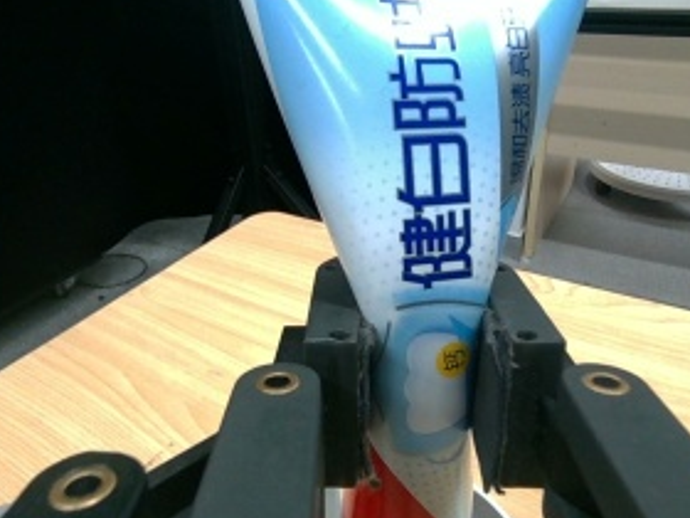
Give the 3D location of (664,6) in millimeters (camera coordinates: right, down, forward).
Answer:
(583, -461, 951)

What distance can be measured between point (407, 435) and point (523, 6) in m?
0.07

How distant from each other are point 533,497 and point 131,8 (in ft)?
4.53

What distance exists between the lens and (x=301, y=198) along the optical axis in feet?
4.90

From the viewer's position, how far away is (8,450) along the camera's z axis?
30.2 cm

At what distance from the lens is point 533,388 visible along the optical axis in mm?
74

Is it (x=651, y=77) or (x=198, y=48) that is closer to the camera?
(x=651, y=77)

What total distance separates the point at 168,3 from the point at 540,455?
151.3 centimetres

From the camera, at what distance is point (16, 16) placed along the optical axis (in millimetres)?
1093

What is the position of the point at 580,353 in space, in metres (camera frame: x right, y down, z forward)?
(0.153, 0.062, 0.340)

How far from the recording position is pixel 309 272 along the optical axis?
17.48 inches

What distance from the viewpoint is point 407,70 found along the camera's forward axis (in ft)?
0.24

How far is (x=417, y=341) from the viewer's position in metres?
0.08

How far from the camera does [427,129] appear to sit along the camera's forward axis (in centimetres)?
7.4

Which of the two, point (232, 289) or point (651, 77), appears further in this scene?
point (651, 77)

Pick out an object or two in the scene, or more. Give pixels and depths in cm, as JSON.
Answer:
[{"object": "toothpaste tube", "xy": [425, 154], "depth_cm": 7.5}]

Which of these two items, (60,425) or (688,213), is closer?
(60,425)
